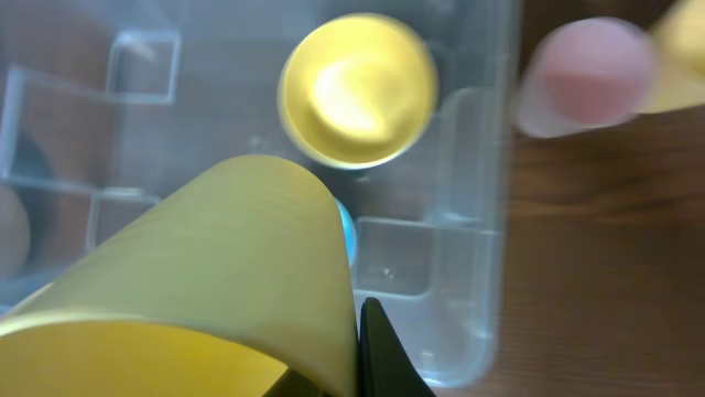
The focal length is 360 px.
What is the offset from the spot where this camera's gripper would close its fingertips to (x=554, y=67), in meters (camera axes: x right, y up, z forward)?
(0.143, 0.125, 0.152)

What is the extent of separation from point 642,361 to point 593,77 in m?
0.246

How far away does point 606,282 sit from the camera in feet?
1.019

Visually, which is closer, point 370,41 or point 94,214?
point 370,41

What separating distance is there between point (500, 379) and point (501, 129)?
22.6cm

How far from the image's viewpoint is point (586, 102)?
243 millimetres

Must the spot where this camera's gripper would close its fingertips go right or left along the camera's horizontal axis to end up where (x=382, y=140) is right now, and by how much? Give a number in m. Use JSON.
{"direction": "right", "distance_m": 0.030}

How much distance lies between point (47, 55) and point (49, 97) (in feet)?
0.153

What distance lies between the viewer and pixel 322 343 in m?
0.070

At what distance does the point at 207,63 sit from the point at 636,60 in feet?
1.202

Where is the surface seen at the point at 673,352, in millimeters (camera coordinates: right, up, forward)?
(276, -132, 302)

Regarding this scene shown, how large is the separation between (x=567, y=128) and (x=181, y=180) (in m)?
0.350

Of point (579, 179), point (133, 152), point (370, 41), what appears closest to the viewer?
point (370, 41)

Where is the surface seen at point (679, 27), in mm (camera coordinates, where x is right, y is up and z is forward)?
(225, 116, 242)

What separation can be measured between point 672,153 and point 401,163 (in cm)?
23.5

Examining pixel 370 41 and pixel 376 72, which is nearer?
pixel 370 41

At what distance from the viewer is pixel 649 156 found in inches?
12.26

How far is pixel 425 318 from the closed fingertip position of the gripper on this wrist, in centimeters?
25.6

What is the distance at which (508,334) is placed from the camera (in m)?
0.319

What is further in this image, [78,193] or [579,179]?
[78,193]

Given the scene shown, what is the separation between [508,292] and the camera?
0.321m

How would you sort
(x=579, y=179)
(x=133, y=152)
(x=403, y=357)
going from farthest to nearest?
1. (x=133, y=152)
2. (x=579, y=179)
3. (x=403, y=357)

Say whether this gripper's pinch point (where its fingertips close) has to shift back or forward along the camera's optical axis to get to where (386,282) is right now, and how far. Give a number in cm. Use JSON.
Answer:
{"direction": "forward", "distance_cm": 24.0}

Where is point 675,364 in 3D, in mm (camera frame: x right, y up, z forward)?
(277, -142, 301)

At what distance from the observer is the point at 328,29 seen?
28.3 cm

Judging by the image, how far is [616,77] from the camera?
24.3 cm

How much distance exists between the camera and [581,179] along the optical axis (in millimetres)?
318
